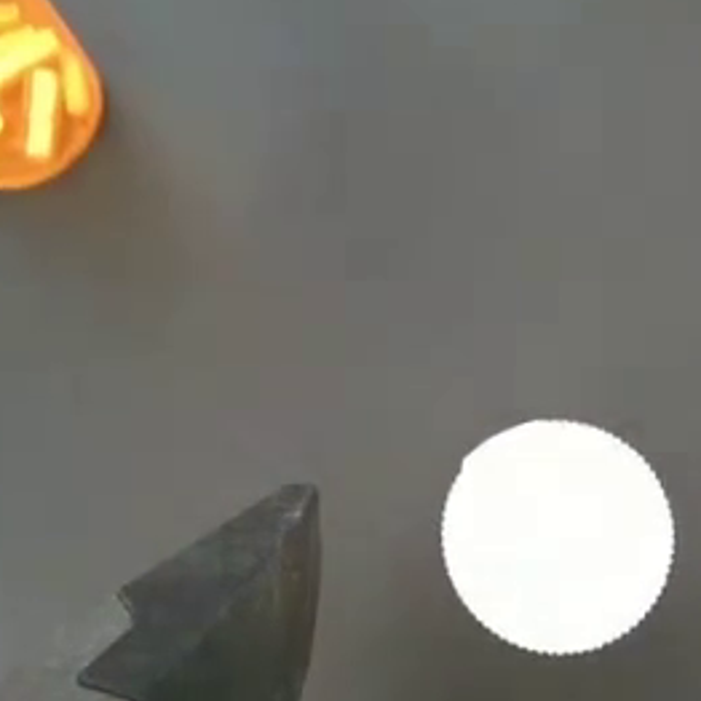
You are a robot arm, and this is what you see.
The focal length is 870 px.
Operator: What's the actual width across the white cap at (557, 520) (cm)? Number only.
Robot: 2.7
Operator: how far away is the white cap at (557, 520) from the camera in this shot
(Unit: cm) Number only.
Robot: 10.3
